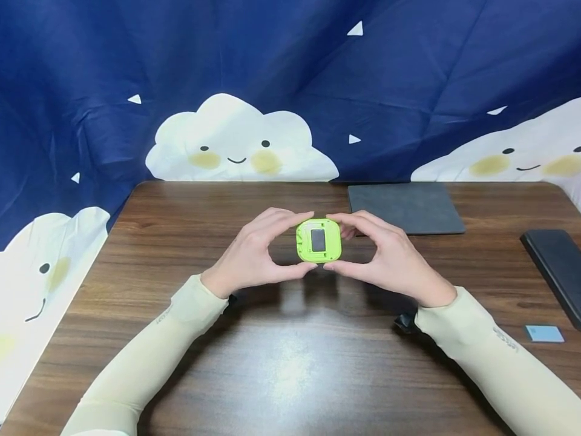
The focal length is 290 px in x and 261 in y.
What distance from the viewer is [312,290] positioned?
537mm

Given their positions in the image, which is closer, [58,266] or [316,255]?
[316,255]

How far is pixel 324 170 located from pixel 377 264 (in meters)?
0.344

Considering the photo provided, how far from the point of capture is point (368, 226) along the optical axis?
0.389 meters

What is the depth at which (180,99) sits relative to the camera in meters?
0.544

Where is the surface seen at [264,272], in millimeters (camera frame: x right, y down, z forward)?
(-34, 81, 386)

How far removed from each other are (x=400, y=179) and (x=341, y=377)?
48.1cm

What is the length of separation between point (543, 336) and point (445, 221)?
251 mm

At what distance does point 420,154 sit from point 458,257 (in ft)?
0.776

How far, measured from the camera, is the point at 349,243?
1.462ft

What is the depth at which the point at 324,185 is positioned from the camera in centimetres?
72.9

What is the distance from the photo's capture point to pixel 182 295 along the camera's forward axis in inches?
15.60

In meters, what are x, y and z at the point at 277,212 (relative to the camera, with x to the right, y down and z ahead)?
(-0.020, -0.008, 0.422)

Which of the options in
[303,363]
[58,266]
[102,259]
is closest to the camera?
[303,363]

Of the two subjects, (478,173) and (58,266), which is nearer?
(58,266)

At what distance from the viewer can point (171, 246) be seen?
0.622 metres

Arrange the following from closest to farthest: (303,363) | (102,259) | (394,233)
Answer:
(394,233)
(303,363)
(102,259)

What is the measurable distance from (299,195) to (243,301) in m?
0.313

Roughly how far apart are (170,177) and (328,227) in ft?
1.700

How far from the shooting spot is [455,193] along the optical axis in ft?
2.213

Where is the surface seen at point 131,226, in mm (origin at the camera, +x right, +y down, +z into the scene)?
(-376, 22, 671)

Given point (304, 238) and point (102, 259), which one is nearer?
point (304, 238)

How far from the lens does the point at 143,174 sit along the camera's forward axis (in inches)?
29.21
